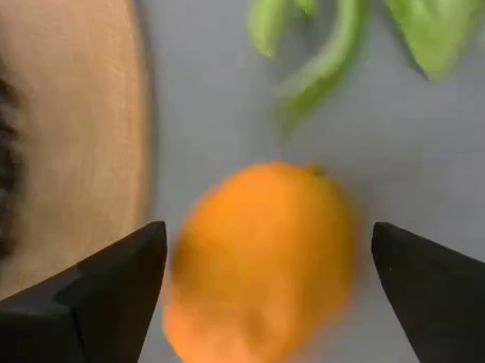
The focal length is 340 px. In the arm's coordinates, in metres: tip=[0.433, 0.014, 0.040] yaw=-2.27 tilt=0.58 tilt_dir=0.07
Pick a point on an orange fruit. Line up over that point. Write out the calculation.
Orange fruit: at (258, 264)
Where the gripper would land: (272, 236)
Error right in the image ≈ 0.002 m
Error up in the image ≈ -0.006 m
Image right, in the arm's axes = (cos(yaw), sin(yaw)) = (cos(-2.27), sin(-2.27)) = (-0.644, -0.765)
Image up, in the arm's axes = (-sin(yaw), cos(yaw)) = (0.765, -0.644)
Move = error right * image right + error up * image up = 0.002 * (-0.644, -0.765) + (-0.006) * (0.765, -0.644) = (-0.006, 0.002) m
Goal = tip + move = (0.433, 0.014) + (-0.006, 0.002) = (0.427, 0.016) m
Length of the move = sqrt((-0.006)^2 + 0.002^2) = 0.006 m
Already lined up (within 0.02 m)? 0.006 < 0.02, so yes
